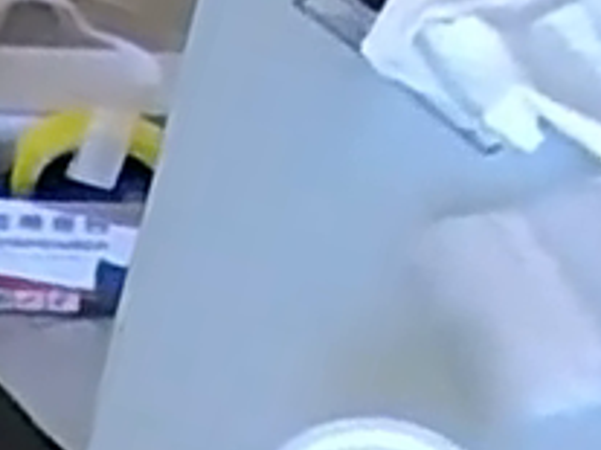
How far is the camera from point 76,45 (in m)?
1.158

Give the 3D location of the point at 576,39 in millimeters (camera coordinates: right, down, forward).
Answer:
(82, -56, 547)

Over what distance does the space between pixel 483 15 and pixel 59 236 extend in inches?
21.28

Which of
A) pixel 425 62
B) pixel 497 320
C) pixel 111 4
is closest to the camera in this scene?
pixel 497 320

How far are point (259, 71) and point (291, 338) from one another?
0.377 feet

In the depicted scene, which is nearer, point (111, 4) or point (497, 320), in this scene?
point (497, 320)

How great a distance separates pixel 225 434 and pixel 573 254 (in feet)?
0.361

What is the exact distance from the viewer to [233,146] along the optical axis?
543mm

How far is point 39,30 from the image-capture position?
1.195 m

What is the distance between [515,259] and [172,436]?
107 millimetres

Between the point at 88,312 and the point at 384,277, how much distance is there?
2.001 ft

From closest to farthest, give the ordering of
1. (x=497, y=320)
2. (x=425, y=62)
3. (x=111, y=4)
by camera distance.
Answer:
1. (x=497, y=320)
2. (x=425, y=62)
3. (x=111, y=4)

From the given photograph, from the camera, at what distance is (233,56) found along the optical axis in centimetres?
57.6

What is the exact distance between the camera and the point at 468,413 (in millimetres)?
462

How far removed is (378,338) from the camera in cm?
48.4

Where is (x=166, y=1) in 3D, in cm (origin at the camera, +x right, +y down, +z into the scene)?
(-9.8, -16.4, 129.7)

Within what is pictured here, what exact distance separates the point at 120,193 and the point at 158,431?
1.810 feet

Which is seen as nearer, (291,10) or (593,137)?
(593,137)

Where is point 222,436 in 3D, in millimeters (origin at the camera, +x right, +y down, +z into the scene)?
(-21, 57, 470)

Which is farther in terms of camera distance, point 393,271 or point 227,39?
point 227,39

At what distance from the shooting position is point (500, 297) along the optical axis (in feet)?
1.598

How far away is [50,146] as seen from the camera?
105.2 centimetres

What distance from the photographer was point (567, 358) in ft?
1.550
